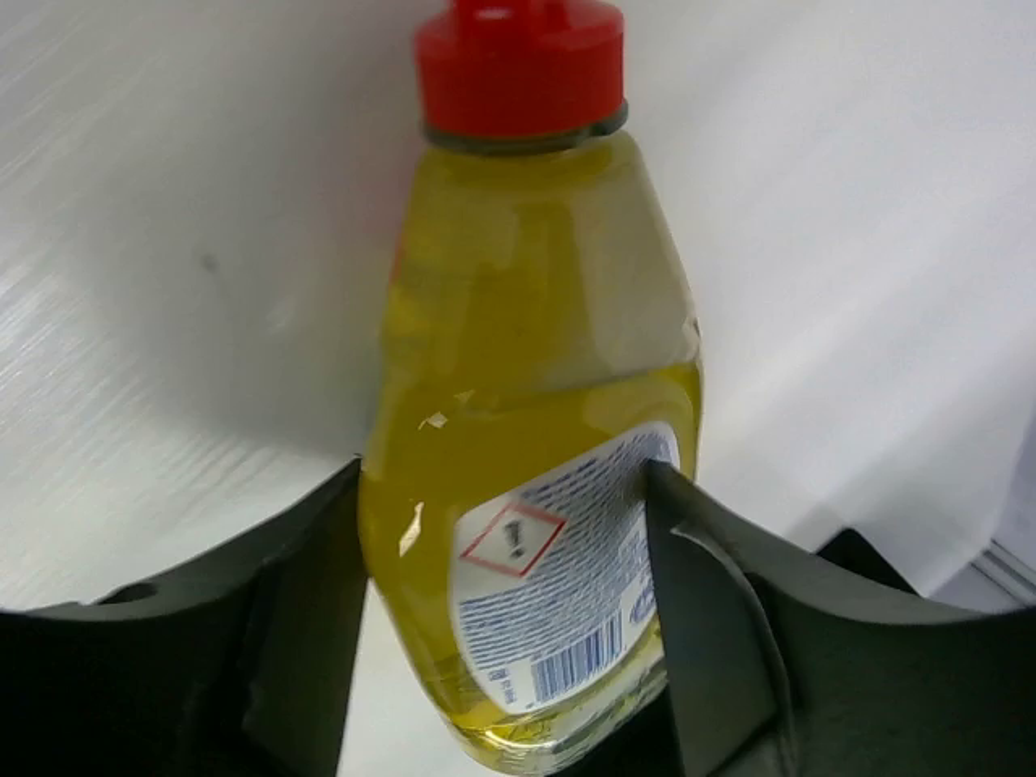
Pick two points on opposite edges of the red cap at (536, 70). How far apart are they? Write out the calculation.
Real span ~ 3.7 cm
Endpoints: (418, 70), (622, 70)
Apparent span = 622 - 418 = 204 px
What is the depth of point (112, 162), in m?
0.10
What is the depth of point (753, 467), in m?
0.26
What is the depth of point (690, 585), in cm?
10.7
